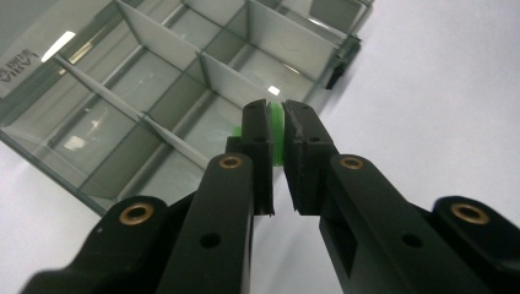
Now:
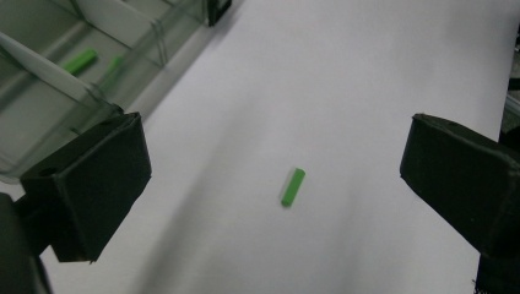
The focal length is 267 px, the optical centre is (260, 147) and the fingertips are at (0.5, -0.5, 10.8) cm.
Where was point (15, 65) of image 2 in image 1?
[157, 137]
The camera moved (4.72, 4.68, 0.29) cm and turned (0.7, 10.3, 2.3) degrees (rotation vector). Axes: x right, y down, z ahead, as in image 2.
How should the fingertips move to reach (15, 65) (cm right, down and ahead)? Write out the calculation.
Match in image 1: (157, 137)
Lens distortion: small
Without the rotation = (157, 137) rotated by (-0.7, -10.3, -2.3) degrees = (97, 145)
Disparity in x = 97 - 15 = 82 px
Pixels from centre = 97 - 260 = -163 px
Depth = (focal length * move right - pixels from centre * move ahead) / disparity = (267 * 4.72 - (-163) * 0.29) / 82 = (1260.24 - (-47.27)) / 82 = 1307.51 / 82 = 15.9 cm
Right of the camera = (x - centre x) * depth / focal length = (15 - 260) * 15.9 / 267 = -14.6 cm
Down from the camera = (y - centre y) * depth / focal length = (65 - 147) * 15.9 / 267 = -4.9 cm
Offset = (right, down, depth) - fingertips = (-14.6, -4.9, 15.9) - (0.5, -0.5, 10.8) = (-15.1, -4.4, 5.1) cm
If I closed now, would that point be between the fingertips? no
